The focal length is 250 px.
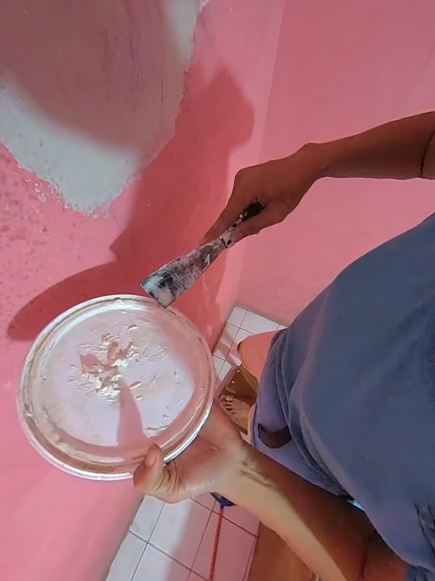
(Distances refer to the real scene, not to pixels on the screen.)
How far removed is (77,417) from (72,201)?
0.22 metres

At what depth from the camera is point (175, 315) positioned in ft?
1.02

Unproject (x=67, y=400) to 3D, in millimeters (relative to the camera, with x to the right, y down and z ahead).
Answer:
(-131, 96, 214)

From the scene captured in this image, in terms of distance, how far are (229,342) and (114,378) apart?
1936 millimetres

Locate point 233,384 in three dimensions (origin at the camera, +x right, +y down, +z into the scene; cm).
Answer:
(8.2, 48.6, 126.8)

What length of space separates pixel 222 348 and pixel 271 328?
0.48 m

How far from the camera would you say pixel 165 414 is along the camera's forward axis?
23.8 cm

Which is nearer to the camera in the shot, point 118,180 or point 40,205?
point 40,205

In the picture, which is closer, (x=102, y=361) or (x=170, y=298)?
(x=102, y=361)

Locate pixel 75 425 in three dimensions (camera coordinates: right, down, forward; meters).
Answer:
(-0.120, 0.113, 0.206)

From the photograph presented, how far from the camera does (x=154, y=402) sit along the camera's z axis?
24.1 cm

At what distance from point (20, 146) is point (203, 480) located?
326mm

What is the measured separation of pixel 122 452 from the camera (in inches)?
8.10

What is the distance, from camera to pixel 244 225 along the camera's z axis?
0.952ft

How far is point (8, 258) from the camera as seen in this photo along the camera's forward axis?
0.781 ft

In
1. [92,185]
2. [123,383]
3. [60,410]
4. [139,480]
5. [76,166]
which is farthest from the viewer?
[92,185]

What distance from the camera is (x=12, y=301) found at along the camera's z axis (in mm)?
258

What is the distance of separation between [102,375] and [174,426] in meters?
0.08

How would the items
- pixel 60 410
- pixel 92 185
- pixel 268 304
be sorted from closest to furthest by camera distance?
1. pixel 60 410
2. pixel 92 185
3. pixel 268 304

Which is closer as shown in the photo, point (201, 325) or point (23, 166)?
point (23, 166)

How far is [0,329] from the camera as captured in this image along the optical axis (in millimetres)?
259

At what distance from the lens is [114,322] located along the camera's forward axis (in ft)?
0.91

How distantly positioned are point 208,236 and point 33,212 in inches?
7.03
